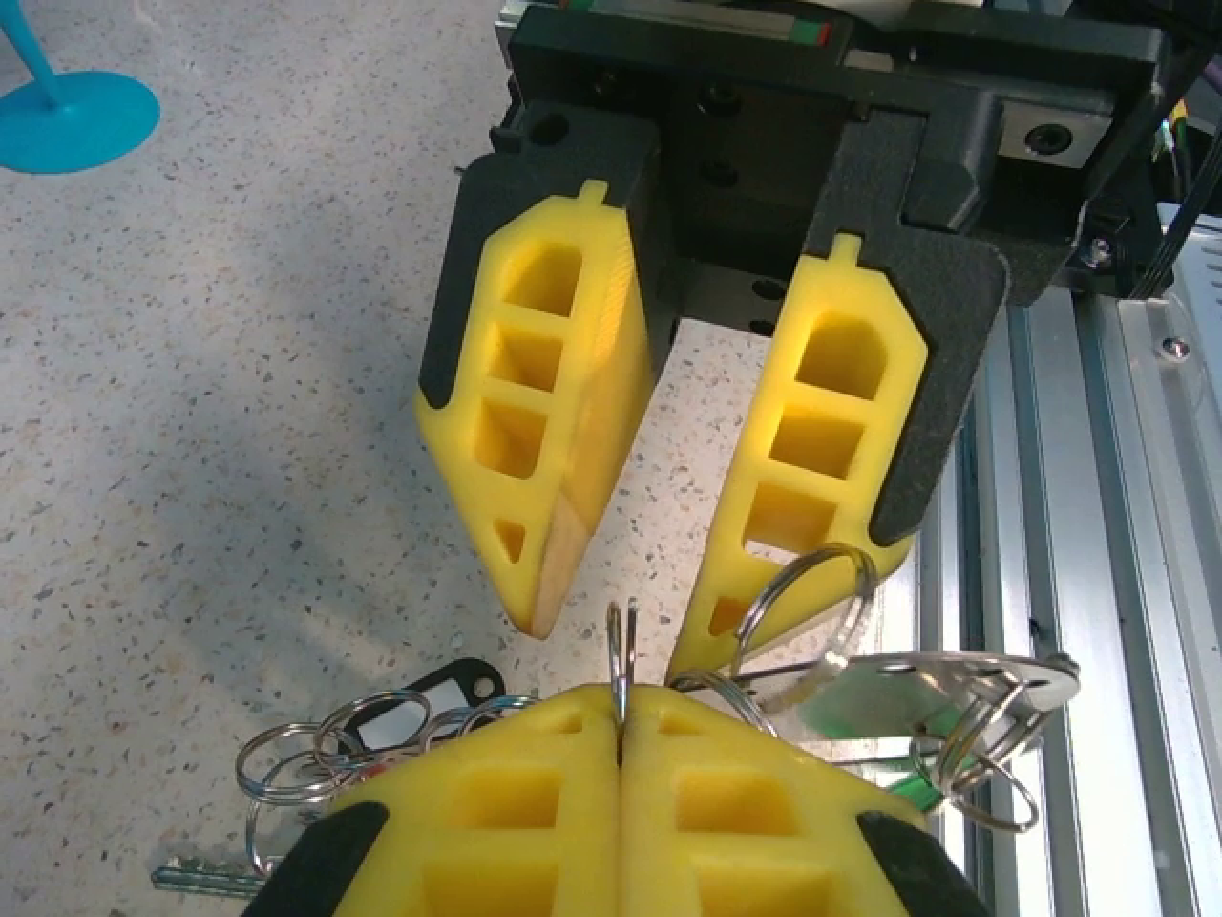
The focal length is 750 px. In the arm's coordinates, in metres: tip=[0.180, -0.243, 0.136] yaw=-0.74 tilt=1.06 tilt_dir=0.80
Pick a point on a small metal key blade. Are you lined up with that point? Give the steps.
Small metal key blade: pixel (191, 875)
Spot straight below the gripper: (593, 846)
Gap right in the picture ≈ -0.103 m
Gap up in the picture ≈ -0.009 m
Picture right, in the arm's axes = (cos(yaw), sin(yaw)) = (cos(-0.74), sin(-0.74)) = (0.738, -0.674)
Picture up, in the arm's axes = (-sin(yaw), cos(yaw)) = (0.674, 0.738)
Move = gap right × picture right + gap up × picture up = -0.103 × (0.738, -0.674) + (-0.009) × (0.674, 0.738) = (-0.082, 0.063) m
Goal = tip + move = (0.180, -0.243) + (-0.082, 0.063) = (0.098, -0.180) m
Distance to move = √((-0.082)² + 0.063²) = 0.103 m
Lined up (within 0.02 m)? 0.103 ≥ 0.02, so no
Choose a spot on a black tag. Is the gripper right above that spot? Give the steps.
Black tag: pixel (407, 711)
Spot straight below the gripper: (593, 846)
Gap right in the picture ≈ -0.054 m
Gap up in the picture ≈ 0.032 m
Picture right, in the arm's axes = (cos(yaw), sin(yaw)) = (cos(-0.74), sin(-0.74)) = (0.738, -0.674)
Picture up, in the arm's axes = (-sin(yaw), cos(yaw)) = (0.674, 0.738)
Move = gap right × picture right + gap up × picture up = -0.054 × (0.738, -0.674) + 0.032 × (0.674, 0.738) = (-0.018, 0.060) m
Goal = tip + move = (0.180, -0.243) + (-0.018, 0.060) = (0.162, -0.183) m
Distance to move = √((-0.018)² + 0.060²) = 0.063 m
Lined up (within 0.02 m)? 0.063 ≥ 0.02, so no
